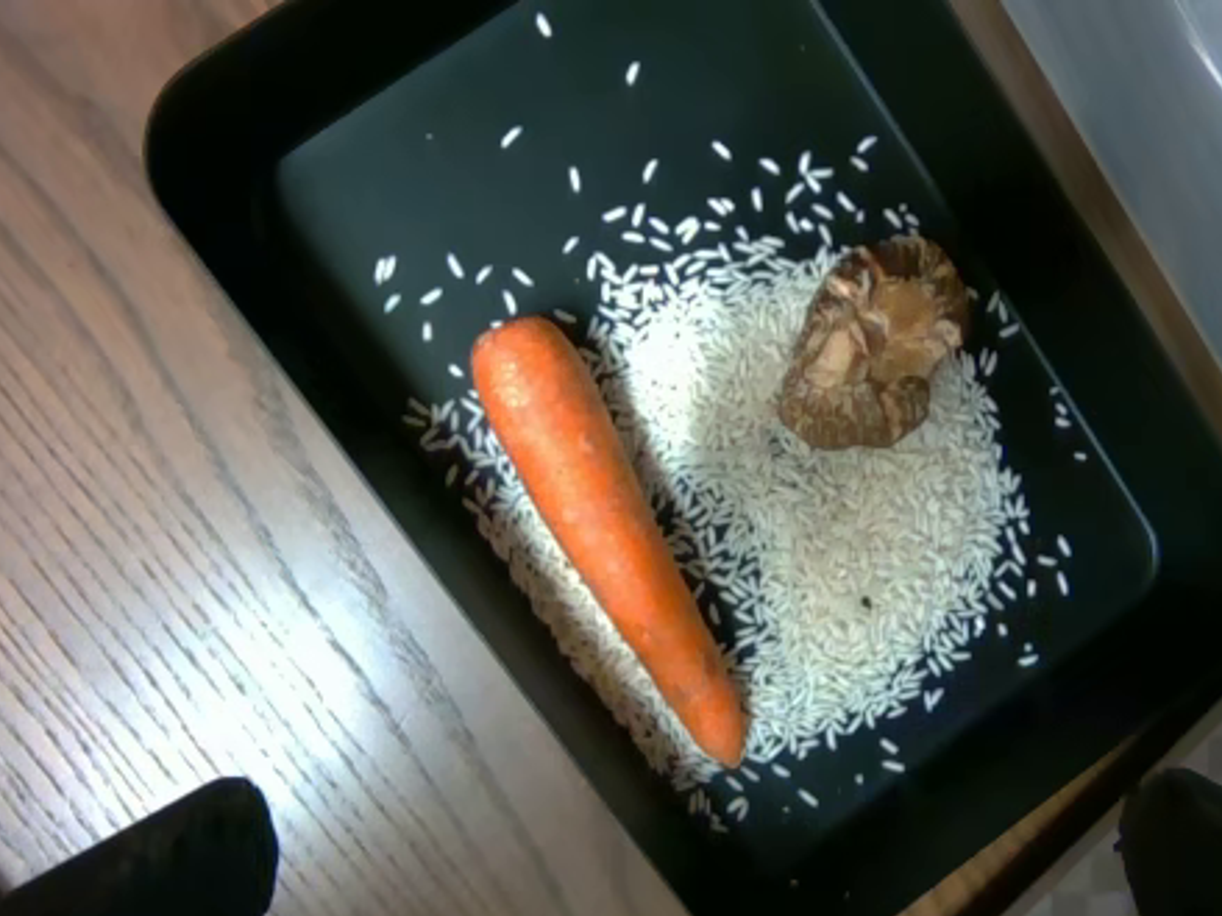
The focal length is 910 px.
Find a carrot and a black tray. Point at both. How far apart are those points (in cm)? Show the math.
Carrot: at (538, 388), depth ≈ 22.5 cm
Black tray: at (327, 162), depth ≈ 24.5 cm
Difference in the image plane ≈ 8.9 cm
Depth difference = 24.5 − 22.5 = 2.0 cm
Total distance = √(difference in the image plane² + depth difference²) = √(8.9² + 2.0²) = 9.1 cm
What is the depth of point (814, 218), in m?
0.26
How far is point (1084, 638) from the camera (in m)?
0.28
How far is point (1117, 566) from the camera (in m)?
0.28
